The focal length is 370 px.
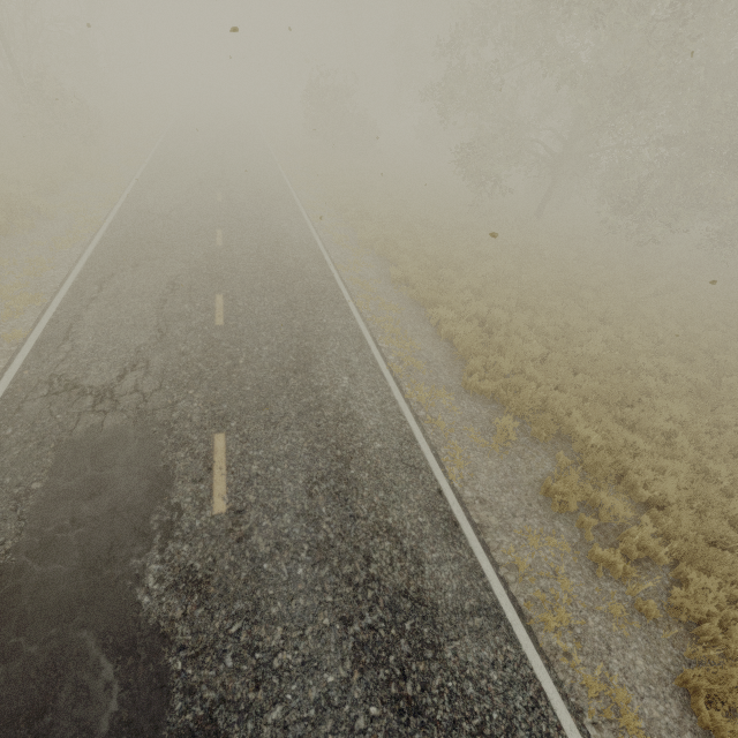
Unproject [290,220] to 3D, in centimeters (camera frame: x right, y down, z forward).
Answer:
(-337, -632, 1574)

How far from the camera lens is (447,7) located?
30.1m

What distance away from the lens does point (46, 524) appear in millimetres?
4863

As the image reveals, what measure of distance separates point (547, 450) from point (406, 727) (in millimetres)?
5489

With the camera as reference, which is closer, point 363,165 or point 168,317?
point 168,317

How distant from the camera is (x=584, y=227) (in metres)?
22.8

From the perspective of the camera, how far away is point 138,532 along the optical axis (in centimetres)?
493

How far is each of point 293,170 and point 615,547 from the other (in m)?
25.5

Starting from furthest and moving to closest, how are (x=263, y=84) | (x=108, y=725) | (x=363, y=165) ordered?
(x=263, y=84) > (x=363, y=165) > (x=108, y=725)

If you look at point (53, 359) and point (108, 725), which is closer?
point (108, 725)

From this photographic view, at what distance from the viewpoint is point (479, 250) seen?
644 inches

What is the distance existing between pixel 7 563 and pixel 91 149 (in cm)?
2242

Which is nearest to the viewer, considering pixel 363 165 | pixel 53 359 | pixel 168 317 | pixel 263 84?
pixel 53 359

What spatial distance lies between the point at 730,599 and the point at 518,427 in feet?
13.3

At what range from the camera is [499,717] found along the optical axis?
4066mm

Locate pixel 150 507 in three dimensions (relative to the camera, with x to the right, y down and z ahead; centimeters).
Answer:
(-308, 196, 520)

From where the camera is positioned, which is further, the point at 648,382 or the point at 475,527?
the point at 648,382

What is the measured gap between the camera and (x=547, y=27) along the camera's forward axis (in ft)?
52.2

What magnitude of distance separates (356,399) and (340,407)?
1.46ft
